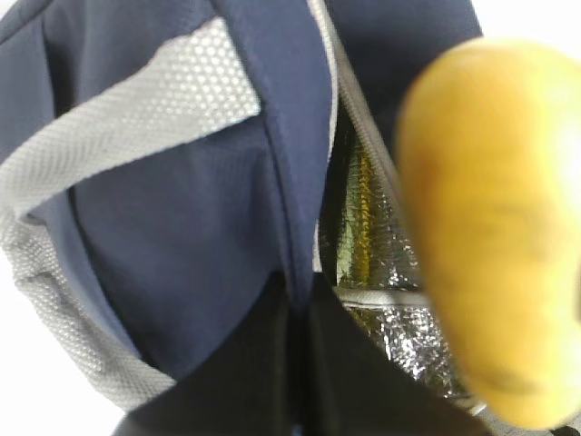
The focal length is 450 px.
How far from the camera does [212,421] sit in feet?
0.181

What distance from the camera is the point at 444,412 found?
6.0cm

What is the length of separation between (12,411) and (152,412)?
254 mm

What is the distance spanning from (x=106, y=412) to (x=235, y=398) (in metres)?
0.253

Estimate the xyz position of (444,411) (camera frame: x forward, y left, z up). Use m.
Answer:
(0.061, -0.021, -0.028)

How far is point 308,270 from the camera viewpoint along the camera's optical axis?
0.333 feet

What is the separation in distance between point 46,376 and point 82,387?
0.070 feet

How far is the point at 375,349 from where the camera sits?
0.081 m

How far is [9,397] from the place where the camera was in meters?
0.251

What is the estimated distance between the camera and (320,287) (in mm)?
106

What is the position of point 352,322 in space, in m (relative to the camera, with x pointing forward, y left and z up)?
(0.091, -0.013, -0.024)

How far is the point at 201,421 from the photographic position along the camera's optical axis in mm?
55

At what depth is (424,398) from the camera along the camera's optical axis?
0.213ft

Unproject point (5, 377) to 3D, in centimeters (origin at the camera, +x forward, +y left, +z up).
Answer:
(25.1, 15.9, -9.7)

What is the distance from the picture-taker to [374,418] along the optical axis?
0.190 feet
